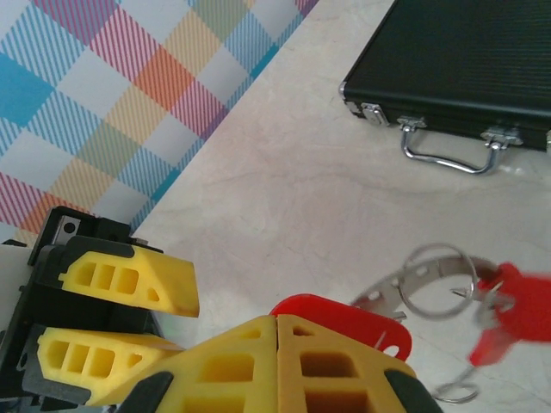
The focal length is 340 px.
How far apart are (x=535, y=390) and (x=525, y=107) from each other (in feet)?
0.748

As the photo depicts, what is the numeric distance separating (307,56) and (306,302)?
60.2cm

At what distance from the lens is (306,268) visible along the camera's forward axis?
42.1 cm

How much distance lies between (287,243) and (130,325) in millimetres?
282

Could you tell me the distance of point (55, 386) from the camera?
140 mm

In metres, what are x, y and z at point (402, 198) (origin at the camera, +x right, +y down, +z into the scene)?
(0.150, -0.011, 0.387)

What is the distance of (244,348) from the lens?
7.3 centimetres

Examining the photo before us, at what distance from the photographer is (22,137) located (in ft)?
1.862

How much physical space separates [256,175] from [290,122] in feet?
0.347

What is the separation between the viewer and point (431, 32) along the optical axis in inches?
15.07

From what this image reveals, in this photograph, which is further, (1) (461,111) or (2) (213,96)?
(2) (213,96)

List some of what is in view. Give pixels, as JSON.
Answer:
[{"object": "keys", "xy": [510, 311]}]

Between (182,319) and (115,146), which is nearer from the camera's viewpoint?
(182,319)

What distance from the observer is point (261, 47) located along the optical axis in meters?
0.725

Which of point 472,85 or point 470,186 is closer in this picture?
point 472,85

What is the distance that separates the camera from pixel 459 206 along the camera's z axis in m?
0.346

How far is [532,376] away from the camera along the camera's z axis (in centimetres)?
26.0

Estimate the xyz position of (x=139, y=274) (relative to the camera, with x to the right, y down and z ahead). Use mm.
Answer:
(-57, 29, 145)
